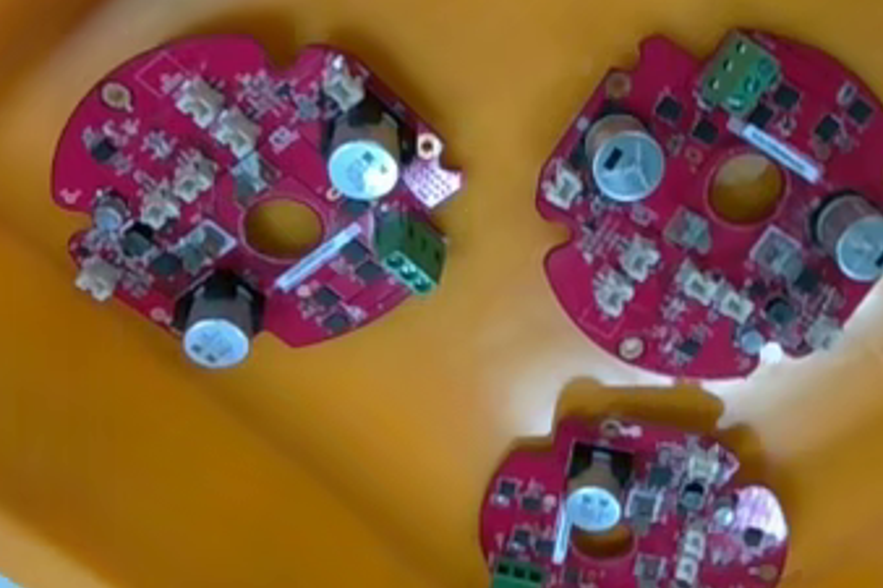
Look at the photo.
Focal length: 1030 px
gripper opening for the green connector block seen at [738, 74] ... 1.4 centimetres
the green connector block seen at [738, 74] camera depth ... 22.8 centimetres
